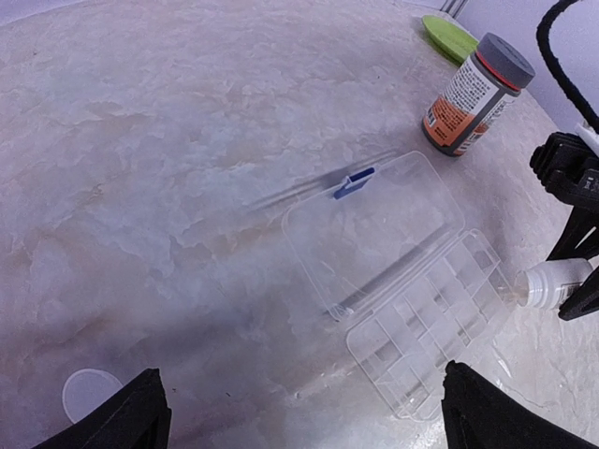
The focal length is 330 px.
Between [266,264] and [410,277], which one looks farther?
[410,277]

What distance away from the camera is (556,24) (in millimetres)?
428

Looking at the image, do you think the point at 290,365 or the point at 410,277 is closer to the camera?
the point at 290,365

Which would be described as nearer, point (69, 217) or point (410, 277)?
point (69, 217)

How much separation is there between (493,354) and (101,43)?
395 millimetres

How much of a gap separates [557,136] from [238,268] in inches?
6.75

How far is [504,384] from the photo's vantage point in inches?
7.09

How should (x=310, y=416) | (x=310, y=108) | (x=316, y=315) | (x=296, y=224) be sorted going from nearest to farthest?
(x=310, y=416), (x=316, y=315), (x=296, y=224), (x=310, y=108)

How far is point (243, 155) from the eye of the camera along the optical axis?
205mm

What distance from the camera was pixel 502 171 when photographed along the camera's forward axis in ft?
0.98

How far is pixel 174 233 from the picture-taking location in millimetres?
167

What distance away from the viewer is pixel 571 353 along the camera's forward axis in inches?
8.41

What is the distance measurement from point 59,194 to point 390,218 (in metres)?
0.21

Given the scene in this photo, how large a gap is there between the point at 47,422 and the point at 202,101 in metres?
0.22

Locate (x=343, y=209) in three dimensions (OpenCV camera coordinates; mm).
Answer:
(27, -10, 208)

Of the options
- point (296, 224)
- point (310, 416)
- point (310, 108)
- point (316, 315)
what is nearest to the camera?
point (310, 416)

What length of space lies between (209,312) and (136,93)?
6.47 inches

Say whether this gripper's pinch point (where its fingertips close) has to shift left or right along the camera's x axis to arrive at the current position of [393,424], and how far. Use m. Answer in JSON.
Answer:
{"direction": "right", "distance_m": 0.049}

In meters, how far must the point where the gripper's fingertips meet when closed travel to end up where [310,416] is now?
0.06

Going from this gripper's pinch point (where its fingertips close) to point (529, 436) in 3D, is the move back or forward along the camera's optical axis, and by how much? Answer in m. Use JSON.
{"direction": "back", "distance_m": 0.045}

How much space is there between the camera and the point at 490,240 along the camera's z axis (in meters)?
0.24

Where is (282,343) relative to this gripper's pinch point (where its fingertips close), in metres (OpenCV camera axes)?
(-0.010, 0.008, 0.062)

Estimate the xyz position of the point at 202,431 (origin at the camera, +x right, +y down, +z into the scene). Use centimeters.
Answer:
(-4.4, 9.3, 12.5)

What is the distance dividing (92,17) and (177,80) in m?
0.15

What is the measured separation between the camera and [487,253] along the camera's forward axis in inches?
9.12

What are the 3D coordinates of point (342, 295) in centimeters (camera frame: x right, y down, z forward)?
(2.3, 3.9, 17.9)

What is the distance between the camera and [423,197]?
0.24m
